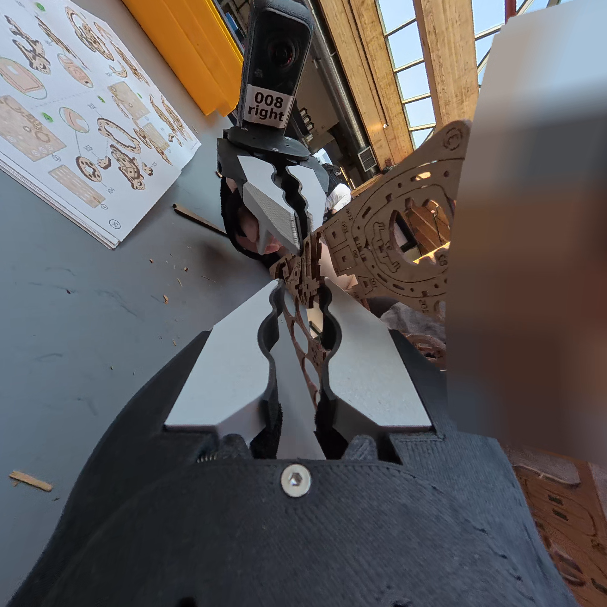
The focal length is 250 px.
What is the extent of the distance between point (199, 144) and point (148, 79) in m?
0.08

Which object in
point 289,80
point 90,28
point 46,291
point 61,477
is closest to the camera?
point 61,477

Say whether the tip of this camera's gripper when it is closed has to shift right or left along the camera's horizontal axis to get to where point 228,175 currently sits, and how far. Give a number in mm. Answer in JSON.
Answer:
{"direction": "left", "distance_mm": 54}

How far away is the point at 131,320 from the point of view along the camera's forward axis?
14.2 centimetres

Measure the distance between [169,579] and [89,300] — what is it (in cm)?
13.1

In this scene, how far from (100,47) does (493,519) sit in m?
0.39

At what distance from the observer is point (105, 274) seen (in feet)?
0.46

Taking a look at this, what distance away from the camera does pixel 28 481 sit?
0.08 m

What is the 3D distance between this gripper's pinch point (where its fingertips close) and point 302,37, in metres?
0.18

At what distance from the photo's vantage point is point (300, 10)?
17.6 cm

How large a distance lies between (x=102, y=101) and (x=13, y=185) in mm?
111

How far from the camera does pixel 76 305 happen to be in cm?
12.1

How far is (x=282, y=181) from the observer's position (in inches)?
8.09

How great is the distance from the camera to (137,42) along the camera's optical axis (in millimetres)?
345

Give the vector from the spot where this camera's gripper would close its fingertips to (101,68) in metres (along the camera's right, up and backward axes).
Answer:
(-0.173, 0.187, -0.066)

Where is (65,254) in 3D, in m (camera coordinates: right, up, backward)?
(-0.119, 0.024, -0.128)

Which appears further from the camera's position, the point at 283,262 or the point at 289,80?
the point at 289,80

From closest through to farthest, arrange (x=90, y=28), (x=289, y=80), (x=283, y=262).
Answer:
(x=283, y=262) → (x=289, y=80) → (x=90, y=28)

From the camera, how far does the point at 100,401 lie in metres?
0.11

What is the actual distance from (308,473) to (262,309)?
6.6 centimetres

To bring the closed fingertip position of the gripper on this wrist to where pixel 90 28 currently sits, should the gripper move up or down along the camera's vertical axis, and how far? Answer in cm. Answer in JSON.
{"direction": "up", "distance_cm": 23.2}

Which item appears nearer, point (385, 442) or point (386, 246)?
point (385, 442)

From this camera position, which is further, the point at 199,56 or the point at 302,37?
the point at 199,56

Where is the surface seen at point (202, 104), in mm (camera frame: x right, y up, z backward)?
(-180, 353, -451)

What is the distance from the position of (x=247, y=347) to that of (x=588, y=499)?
106 millimetres

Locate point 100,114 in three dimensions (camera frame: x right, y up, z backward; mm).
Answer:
(-142, 132, -178)

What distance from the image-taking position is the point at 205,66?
0.42m
